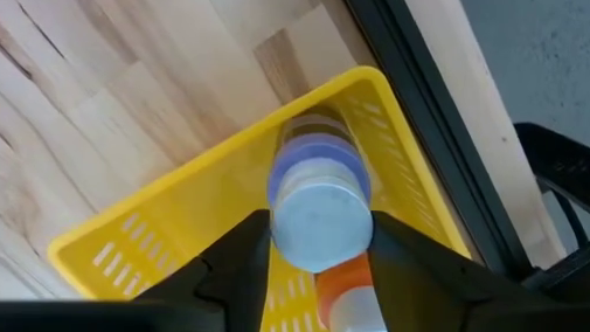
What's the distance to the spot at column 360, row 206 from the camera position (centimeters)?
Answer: 10 centimeters or so.
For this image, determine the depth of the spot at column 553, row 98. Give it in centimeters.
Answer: Somewhere near 111 centimeters.
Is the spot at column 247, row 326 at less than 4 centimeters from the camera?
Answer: nope
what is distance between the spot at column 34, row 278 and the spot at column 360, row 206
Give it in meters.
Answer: Close to 0.23 meters.
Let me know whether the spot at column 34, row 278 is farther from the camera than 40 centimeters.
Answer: nope
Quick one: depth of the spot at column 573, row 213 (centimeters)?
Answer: I'd estimate 25 centimeters.
